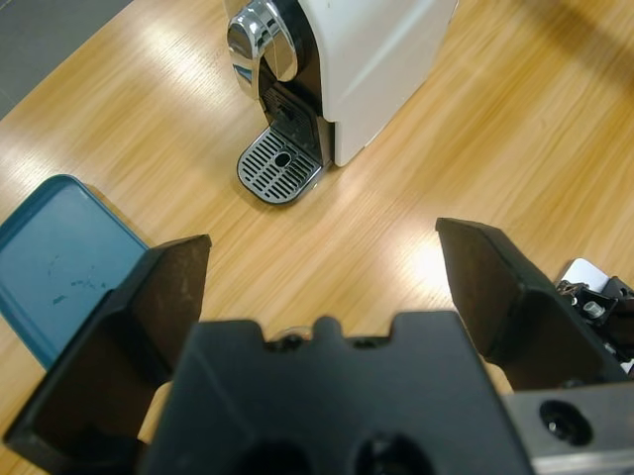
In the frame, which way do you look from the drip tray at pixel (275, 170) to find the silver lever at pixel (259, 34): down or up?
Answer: Up
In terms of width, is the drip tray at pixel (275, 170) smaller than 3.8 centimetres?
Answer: No
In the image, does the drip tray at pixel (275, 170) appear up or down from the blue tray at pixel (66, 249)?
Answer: Up
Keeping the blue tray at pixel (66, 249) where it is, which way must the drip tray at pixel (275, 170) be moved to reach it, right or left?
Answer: Left
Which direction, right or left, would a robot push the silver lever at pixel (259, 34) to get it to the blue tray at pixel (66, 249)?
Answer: Left
